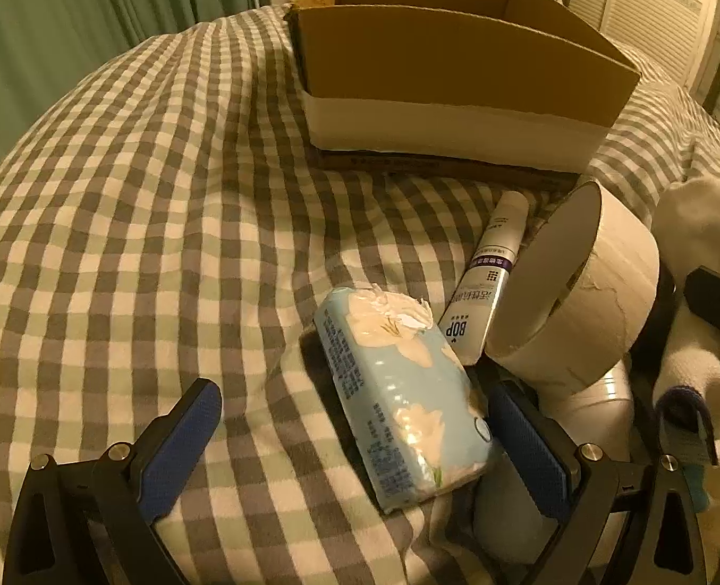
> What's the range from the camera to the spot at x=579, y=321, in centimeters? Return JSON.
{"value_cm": 7.0}
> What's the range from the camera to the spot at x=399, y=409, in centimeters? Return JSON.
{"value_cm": 8.5}
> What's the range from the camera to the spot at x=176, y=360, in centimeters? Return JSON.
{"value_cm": 10.6}
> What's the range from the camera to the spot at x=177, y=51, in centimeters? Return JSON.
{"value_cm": 21.6}
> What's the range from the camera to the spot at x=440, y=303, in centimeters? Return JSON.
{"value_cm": 14.2}
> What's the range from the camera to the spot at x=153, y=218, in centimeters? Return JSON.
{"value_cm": 13.1}
